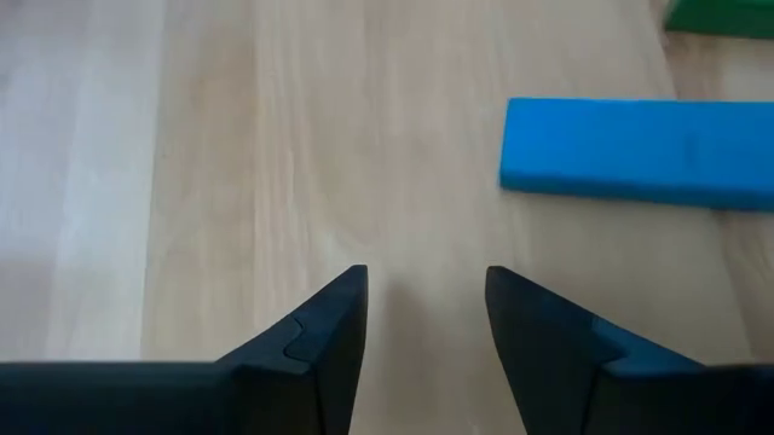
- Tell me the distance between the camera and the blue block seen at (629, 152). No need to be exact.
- 10 centimeters
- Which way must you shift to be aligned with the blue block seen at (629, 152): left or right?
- Right
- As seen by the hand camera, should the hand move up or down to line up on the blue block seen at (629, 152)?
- Up
